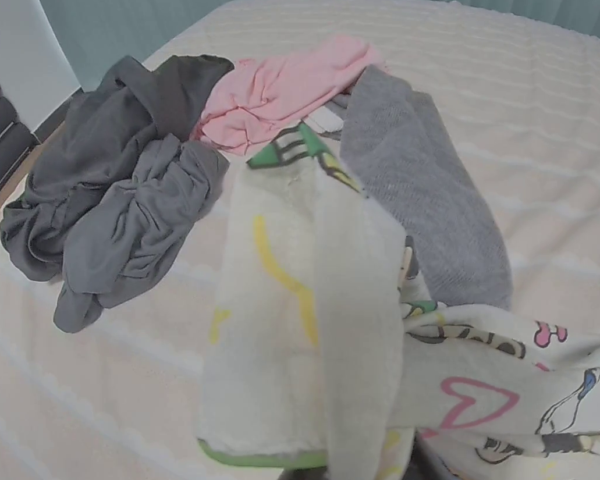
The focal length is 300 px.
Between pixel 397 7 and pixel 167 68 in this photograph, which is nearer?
pixel 167 68

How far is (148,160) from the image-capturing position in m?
0.306

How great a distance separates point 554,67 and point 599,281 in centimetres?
54.3

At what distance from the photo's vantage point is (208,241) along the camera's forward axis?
11.96 inches

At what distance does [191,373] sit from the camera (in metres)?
0.228

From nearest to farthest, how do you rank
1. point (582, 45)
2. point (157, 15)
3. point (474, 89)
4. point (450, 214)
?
point (450, 214) < point (474, 89) < point (582, 45) < point (157, 15)

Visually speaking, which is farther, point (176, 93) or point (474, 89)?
point (474, 89)

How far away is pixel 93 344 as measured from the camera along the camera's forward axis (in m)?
0.256

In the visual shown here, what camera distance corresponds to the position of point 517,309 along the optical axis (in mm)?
205

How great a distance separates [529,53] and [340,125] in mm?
561

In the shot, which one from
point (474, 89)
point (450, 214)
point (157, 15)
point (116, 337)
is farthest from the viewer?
point (157, 15)

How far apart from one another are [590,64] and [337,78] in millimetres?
699

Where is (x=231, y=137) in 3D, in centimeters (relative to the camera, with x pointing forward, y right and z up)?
(37.3, -8.8, 12.7)

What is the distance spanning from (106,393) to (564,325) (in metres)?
0.397

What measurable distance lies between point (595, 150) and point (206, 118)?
1.771ft

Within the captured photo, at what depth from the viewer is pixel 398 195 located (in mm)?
203

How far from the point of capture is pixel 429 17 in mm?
639

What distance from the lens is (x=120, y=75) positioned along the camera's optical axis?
0.297 meters

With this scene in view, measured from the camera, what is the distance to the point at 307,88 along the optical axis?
357mm

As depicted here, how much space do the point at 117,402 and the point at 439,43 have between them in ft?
2.518

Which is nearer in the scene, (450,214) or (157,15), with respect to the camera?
(450,214)

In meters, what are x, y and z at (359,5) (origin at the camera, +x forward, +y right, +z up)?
(0.739, 0.144, 0.690)

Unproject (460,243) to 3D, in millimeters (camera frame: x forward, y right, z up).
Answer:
(178, 104, -2)
